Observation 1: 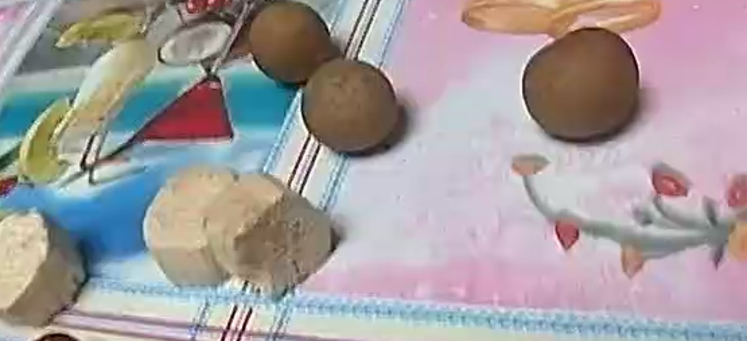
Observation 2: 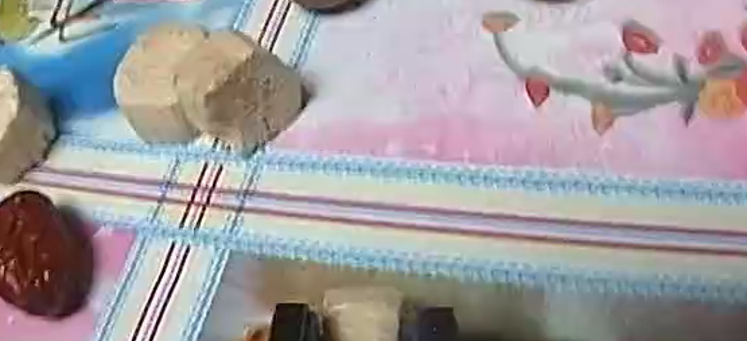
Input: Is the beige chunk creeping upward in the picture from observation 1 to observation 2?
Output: yes
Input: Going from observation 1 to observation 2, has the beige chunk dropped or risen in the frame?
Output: risen
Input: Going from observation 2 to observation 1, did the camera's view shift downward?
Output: no
